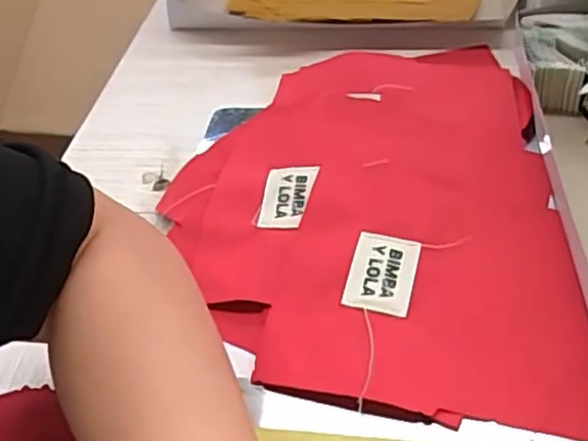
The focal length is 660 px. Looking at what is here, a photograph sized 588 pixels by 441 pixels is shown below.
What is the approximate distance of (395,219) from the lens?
1.267 feet

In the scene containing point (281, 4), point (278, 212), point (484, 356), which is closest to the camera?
point (484, 356)

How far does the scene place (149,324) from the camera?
261 millimetres

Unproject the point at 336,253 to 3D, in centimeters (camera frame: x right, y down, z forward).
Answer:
(2.4, 1.8, 37.3)

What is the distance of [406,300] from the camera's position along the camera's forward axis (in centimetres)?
35.8

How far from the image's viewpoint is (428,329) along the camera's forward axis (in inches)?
13.60

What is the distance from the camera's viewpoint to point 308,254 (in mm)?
375

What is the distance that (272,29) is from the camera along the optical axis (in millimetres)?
588

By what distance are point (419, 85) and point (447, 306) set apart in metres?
0.20

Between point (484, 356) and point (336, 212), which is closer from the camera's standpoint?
point (484, 356)

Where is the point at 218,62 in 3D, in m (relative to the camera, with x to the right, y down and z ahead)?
(-0.067, -0.140, 0.582)

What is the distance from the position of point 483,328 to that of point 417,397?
0.05 m

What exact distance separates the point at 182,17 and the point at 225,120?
16.8 centimetres

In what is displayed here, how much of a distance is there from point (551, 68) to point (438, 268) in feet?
0.57

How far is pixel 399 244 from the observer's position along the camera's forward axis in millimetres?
378

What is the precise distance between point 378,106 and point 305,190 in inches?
3.85

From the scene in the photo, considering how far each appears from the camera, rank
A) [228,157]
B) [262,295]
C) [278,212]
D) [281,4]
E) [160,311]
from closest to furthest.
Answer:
[160,311], [262,295], [278,212], [228,157], [281,4]

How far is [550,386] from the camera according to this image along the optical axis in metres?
0.32

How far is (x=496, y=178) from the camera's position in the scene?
1.349 feet

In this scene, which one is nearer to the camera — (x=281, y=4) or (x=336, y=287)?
(x=336, y=287)

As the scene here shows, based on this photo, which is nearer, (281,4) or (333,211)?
(333,211)

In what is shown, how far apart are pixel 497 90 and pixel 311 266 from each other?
217 mm

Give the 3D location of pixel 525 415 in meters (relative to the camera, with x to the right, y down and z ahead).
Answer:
(0.107, 0.090, 0.309)
